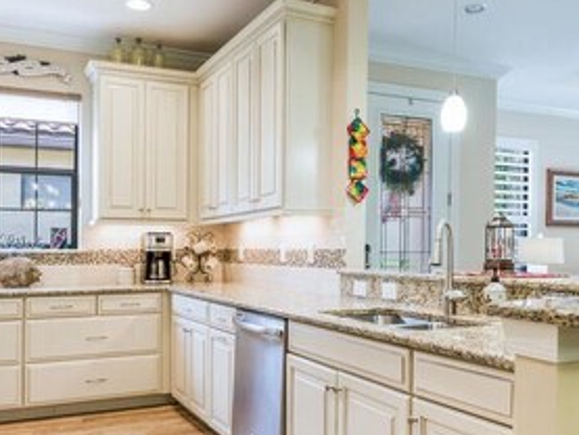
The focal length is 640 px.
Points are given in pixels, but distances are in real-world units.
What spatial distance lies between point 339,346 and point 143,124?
3091mm

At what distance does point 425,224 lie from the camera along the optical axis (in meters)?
5.42

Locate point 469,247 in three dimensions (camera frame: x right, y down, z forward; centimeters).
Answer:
(161, 29, 574)

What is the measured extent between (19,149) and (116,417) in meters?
2.16

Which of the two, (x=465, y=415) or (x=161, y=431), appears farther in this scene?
(x=161, y=431)

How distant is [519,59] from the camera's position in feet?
18.8

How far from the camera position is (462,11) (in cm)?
464

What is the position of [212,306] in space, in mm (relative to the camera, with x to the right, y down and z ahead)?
(-467, 551, 3854)

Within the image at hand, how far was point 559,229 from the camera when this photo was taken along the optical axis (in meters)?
7.32

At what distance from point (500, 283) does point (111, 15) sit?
3.44 meters

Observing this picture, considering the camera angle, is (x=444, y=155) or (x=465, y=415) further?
(x=444, y=155)

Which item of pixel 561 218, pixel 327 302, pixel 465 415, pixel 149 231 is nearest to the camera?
pixel 465 415

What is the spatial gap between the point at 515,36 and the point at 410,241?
1771 millimetres

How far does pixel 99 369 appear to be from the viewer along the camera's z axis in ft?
14.4

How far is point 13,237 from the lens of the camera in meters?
4.93

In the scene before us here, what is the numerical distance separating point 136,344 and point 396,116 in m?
2.76

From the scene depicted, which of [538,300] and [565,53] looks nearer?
[538,300]

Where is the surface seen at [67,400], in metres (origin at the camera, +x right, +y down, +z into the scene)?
(-1.51, 1.26, 4.27)

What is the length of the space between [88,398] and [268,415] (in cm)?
191

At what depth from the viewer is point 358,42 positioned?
12.4 feet

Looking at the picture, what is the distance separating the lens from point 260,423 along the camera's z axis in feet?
9.96

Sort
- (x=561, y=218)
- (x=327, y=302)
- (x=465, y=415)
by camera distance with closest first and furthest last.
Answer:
1. (x=465, y=415)
2. (x=327, y=302)
3. (x=561, y=218)

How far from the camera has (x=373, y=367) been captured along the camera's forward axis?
2226 millimetres
